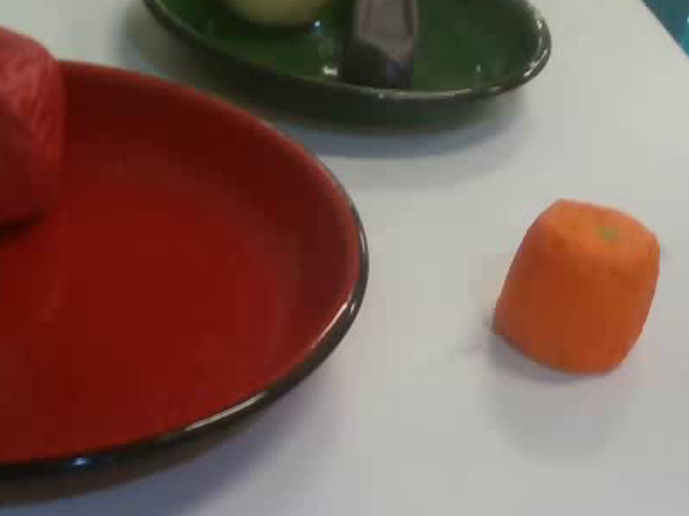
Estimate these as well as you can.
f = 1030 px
From the red plate at (123, 304), how far is the green plate at (465, 57)? No need to be exact. Answer: 308 millimetres.
From the purple eggplant at (378, 29), how far is the orange toy fruit at (578, 287)? No need to be exact. Answer: 216 millimetres.
How wide do my fingers need to spread to hold the orange toy fruit at (578, 287)? No need to be exact. Answer: 58 millimetres.
Nearer to camera: the green plate at (465, 57), or the purple eggplant at (378, 29)? Answer: The purple eggplant.
What depth would a depth sensor at the camera report for the orange toy fruit at (578, 287)? No need to be exact. Answer: 386 millimetres.
